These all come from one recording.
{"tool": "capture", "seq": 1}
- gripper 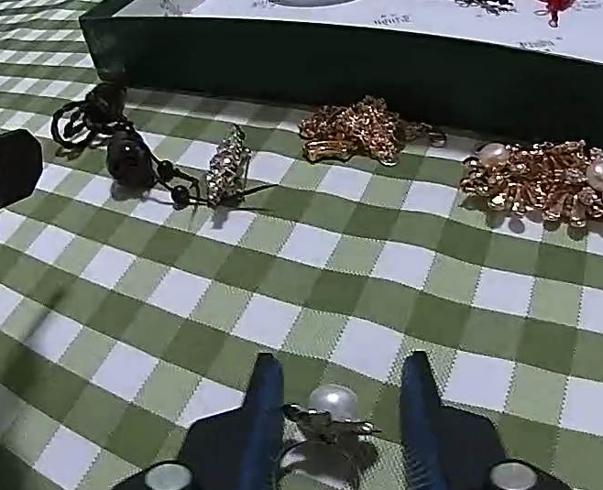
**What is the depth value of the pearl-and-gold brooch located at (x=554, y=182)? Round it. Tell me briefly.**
It's roughly 16 cm from the lens.

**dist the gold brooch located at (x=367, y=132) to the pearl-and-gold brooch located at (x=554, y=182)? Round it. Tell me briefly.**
Looks like 7 cm.

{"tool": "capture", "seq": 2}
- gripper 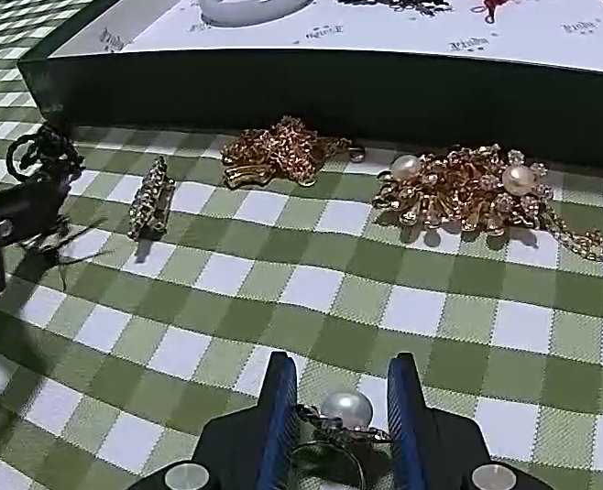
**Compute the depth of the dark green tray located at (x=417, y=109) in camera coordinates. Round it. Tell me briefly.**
It's about 18 cm away.

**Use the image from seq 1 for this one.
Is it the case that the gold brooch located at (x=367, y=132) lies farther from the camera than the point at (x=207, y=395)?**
Yes.

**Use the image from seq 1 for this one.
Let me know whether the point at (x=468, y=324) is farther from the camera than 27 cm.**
No.

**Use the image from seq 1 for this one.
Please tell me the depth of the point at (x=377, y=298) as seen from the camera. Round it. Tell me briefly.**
The depth is 15 cm.

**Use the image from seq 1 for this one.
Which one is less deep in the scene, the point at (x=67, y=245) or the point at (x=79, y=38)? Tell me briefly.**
It looks like the point at (x=67, y=245) is nearer.

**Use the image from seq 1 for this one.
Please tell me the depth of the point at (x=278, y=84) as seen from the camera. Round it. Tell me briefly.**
21 cm, roughly.

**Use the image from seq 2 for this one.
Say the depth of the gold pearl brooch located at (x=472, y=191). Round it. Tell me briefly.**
It's 16 cm away.

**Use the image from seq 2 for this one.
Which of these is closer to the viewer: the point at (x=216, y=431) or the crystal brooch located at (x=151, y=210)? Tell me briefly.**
The point at (x=216, y=431) is nearer the lens.

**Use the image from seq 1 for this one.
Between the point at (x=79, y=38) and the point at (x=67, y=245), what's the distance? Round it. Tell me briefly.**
Straight line: 19 cm.

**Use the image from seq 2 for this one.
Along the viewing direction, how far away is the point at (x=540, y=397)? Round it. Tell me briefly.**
Maybe 12 cm.

